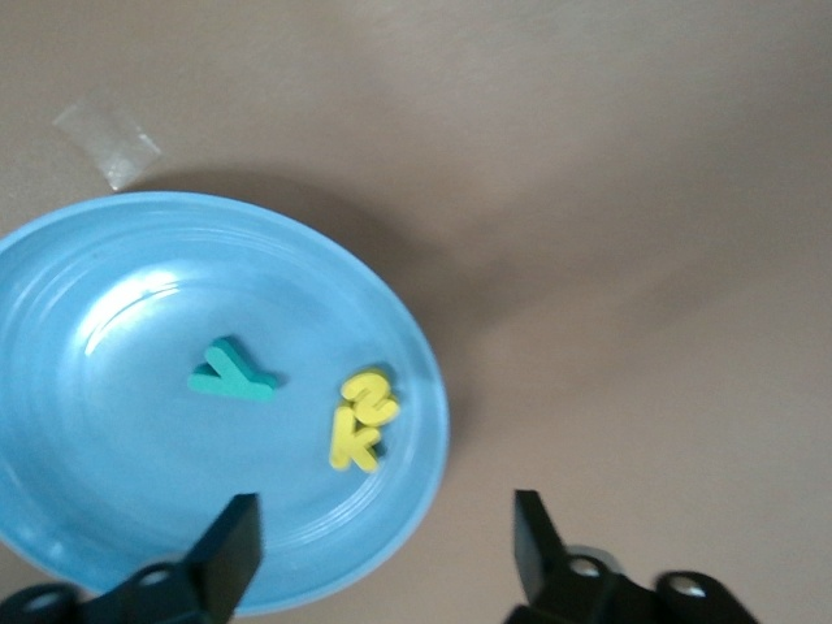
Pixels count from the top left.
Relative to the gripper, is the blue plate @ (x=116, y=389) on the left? Yes
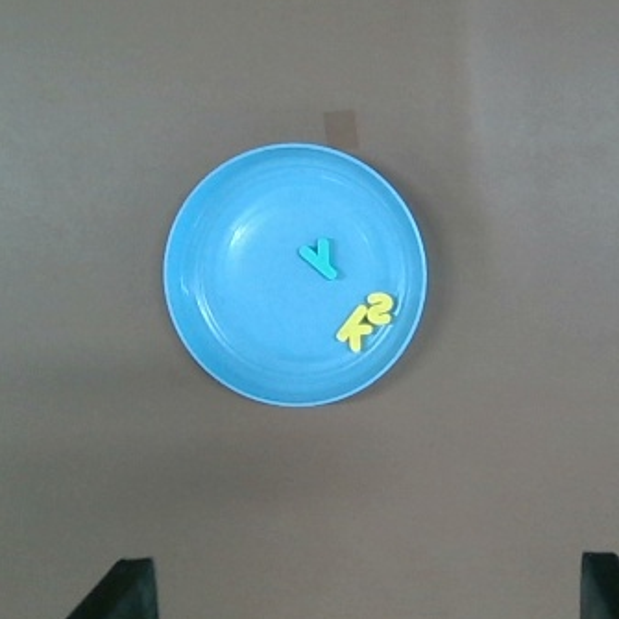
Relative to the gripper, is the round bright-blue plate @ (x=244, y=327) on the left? Yes
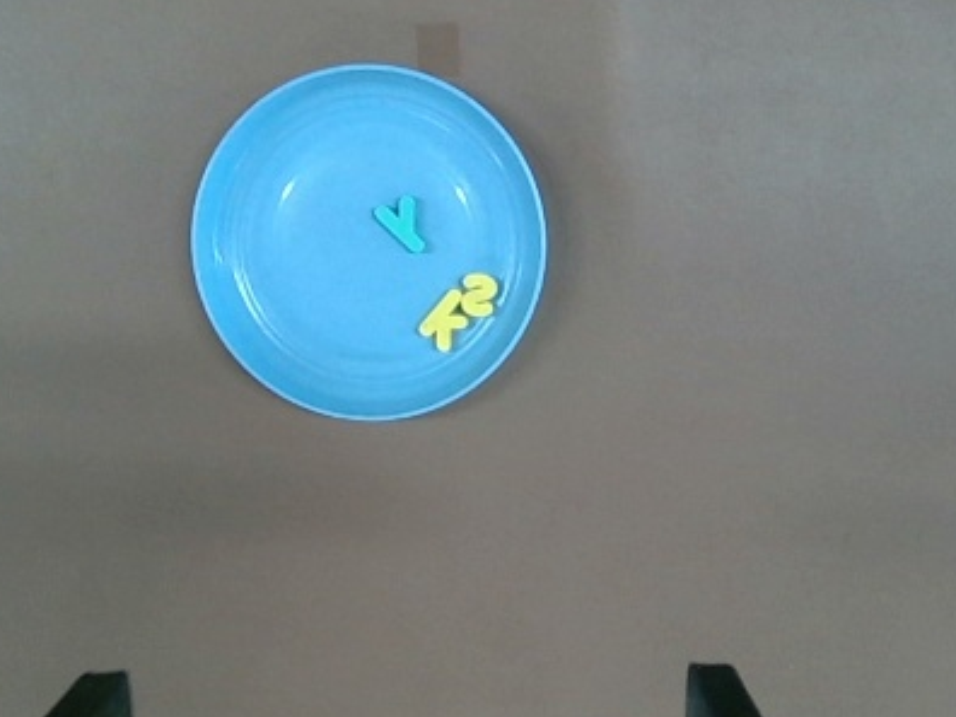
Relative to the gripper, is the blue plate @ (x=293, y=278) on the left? Yes
